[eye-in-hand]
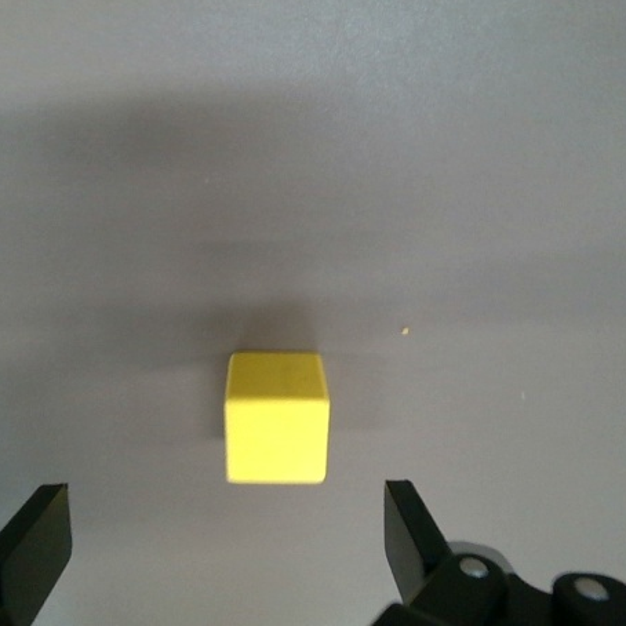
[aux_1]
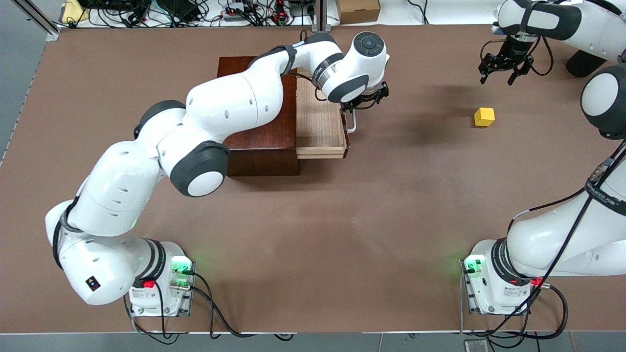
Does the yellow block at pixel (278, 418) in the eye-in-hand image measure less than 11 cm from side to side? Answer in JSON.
{"value": true}
